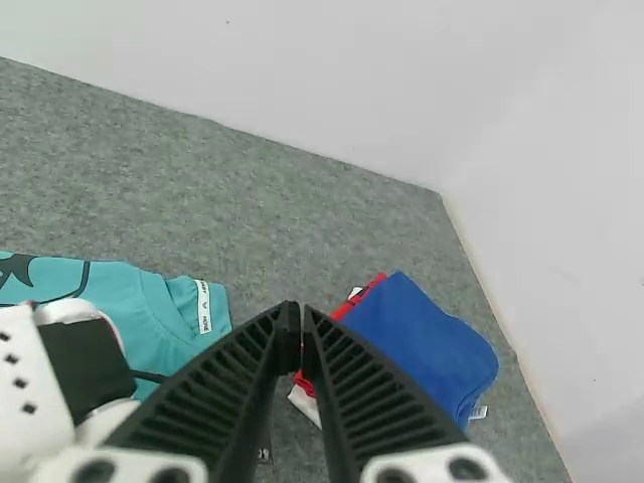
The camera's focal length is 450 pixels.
How far away from the viewer does pixel (528, 372) sit in cm? Just the number.
56.7
Determine whether pixel (250, 372) is located at a distance greater than 4.3 cm from the camera. Reply YES or NO.
YES
Which is farther from the spot the photo was taken from, pixel (565, 112) or pixel (543, 448)?
pixel (565, 112)
how far away is pixel (497, 408) from the camera in this shot
Answer in cm. Just the number.
50.8
